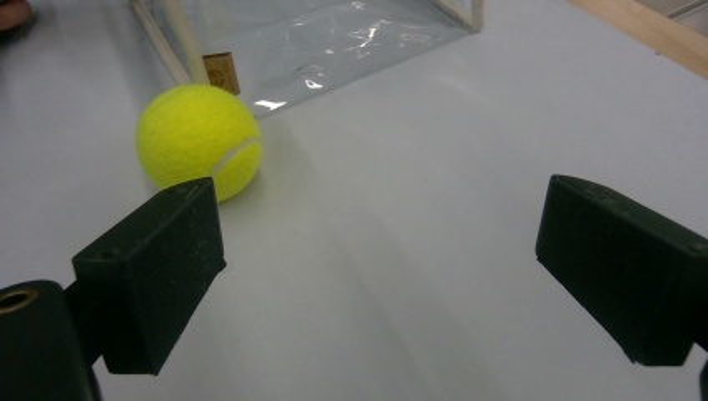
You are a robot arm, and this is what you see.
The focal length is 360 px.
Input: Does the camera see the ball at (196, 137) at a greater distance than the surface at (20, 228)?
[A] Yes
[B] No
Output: [B]
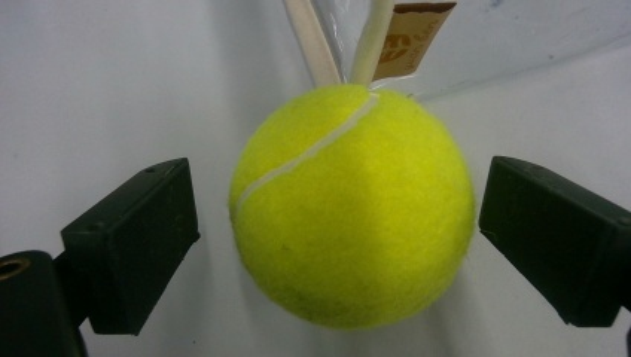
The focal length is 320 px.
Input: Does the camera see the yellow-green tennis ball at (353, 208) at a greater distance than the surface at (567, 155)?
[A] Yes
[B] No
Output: [B]
